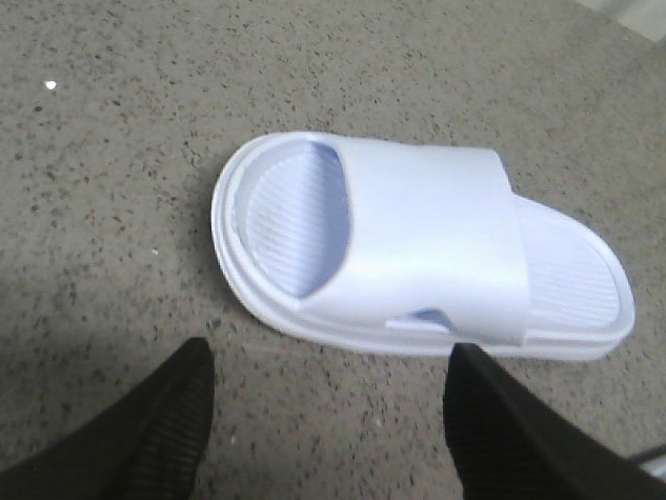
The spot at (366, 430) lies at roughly 21.6 cm from the camera.
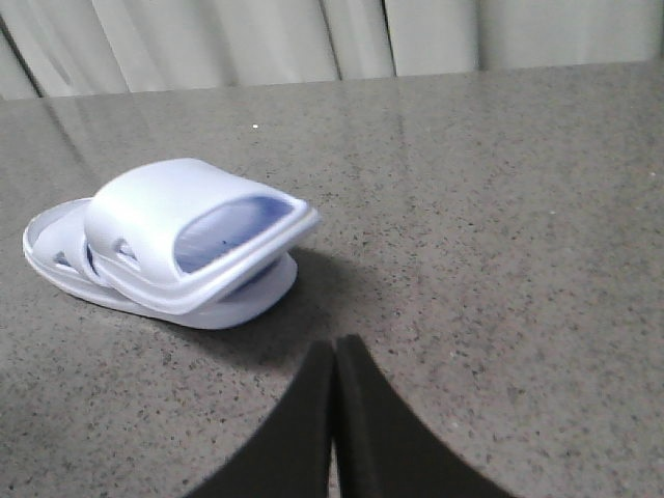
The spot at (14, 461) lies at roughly 27.3 cm from the camera.
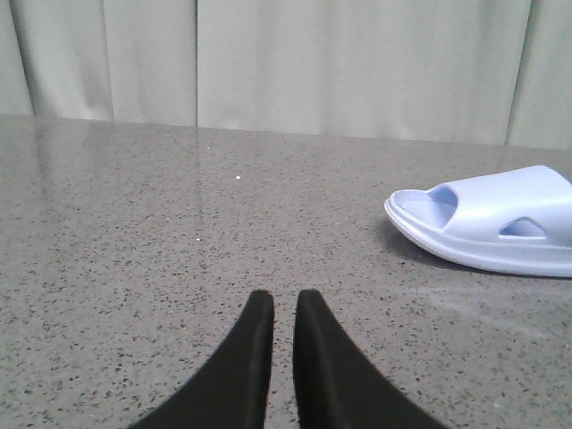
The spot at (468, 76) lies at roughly 59.5 cm from the camera.
